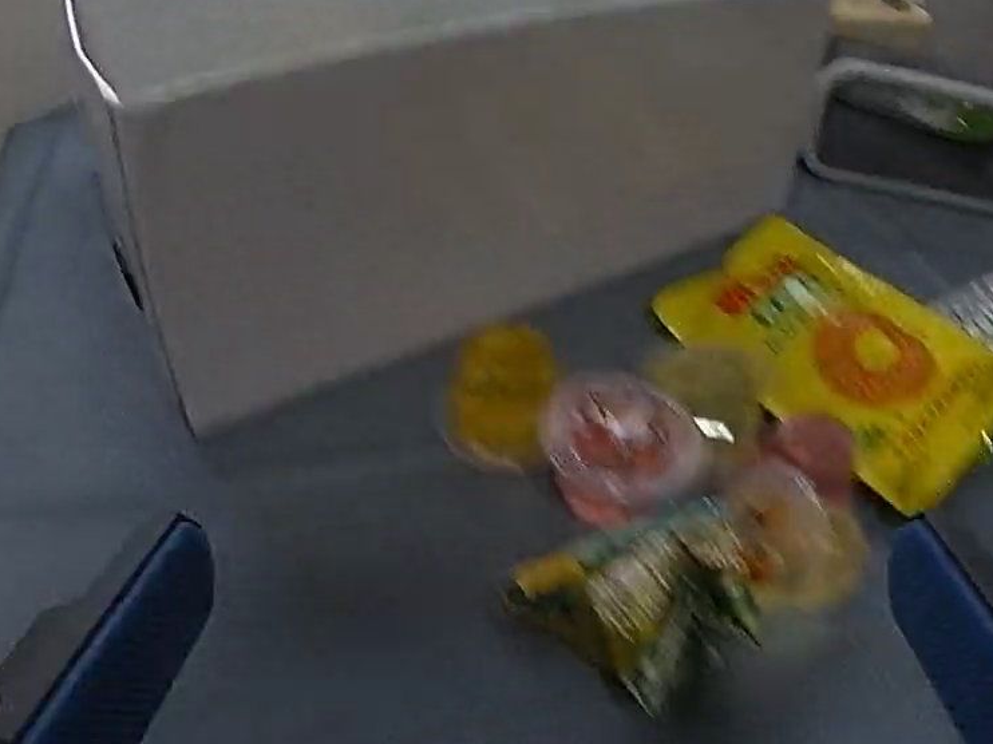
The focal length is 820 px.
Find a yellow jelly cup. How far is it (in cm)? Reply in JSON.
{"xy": [501, 390], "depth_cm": 25.4}
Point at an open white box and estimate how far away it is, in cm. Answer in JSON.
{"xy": [438, 115], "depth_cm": 24.1}
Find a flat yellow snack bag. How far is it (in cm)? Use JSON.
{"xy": [851, 364], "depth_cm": 28.1}
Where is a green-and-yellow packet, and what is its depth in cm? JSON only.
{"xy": [637, 602], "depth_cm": 19.1}
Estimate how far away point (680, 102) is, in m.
0.30
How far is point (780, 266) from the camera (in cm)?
32.4
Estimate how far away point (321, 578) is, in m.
0.22
